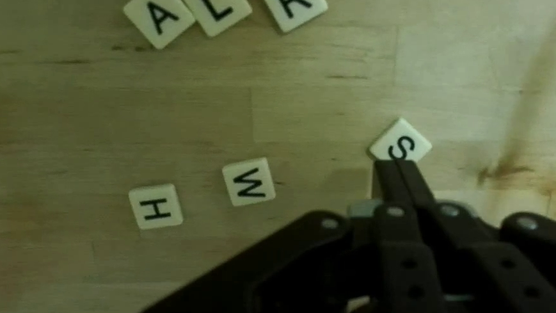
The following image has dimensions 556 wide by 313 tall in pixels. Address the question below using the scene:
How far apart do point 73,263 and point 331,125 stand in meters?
0.132

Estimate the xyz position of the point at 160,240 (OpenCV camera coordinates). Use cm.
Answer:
(-5.2, 3.7, 21.3)

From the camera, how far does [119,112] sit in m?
0.188

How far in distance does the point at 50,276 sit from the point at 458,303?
0.626 ft

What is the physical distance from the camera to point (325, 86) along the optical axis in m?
0.182

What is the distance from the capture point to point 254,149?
194 mm

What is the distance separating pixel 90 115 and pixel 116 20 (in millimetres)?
39

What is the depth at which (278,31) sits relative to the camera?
6.81 inches

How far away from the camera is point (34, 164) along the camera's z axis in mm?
198

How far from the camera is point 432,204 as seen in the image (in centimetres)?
13.1

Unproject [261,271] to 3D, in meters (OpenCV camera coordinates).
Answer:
(-0.003, 0.025, 0.102)

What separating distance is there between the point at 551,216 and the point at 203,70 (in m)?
0.164

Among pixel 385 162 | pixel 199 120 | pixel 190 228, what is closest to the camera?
pixel 385 162

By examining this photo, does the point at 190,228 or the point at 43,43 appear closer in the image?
the point at 43,43

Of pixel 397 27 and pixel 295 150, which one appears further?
pixel 295 150

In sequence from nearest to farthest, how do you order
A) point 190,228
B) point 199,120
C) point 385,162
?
point 385,162 → point 199,120 → point 190,228

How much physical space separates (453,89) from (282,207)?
87 millimetres

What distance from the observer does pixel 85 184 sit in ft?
0.660

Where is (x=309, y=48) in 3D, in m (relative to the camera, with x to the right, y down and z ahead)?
(0.012, -0.041, 0.176)

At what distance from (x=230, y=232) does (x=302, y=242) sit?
0.103 meters

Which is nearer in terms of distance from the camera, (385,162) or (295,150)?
(385,162)

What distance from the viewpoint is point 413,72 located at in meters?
0.179

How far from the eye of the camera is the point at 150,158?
0.196m
